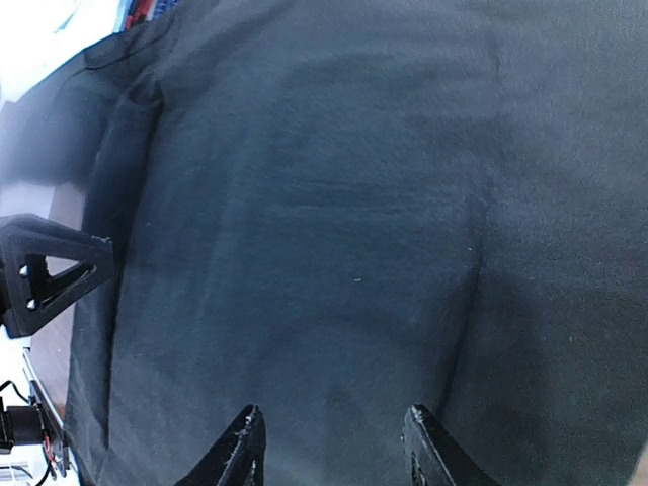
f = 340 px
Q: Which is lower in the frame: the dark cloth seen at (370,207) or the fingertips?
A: The fingertips are lower in the frame.
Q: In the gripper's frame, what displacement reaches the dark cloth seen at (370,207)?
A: Measured from the fingertips in the tool frame, the dark cloth seen at (370,207) lies 16 mm right, 40 mm up and 83 mm forward.
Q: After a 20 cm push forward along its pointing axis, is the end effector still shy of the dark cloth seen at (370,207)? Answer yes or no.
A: no
